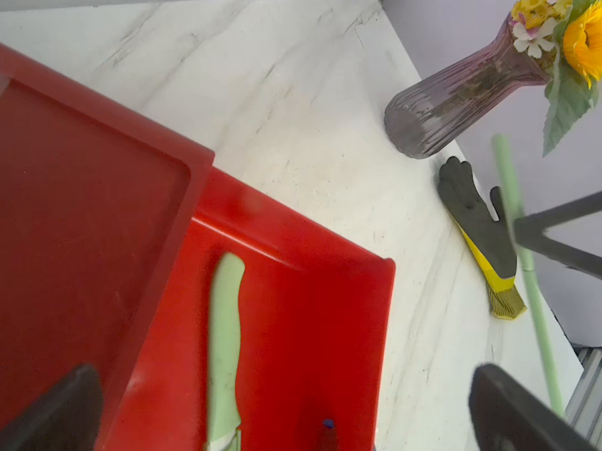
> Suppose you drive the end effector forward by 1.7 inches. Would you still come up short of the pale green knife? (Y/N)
Y.
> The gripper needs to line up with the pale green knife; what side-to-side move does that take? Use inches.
left 1.4
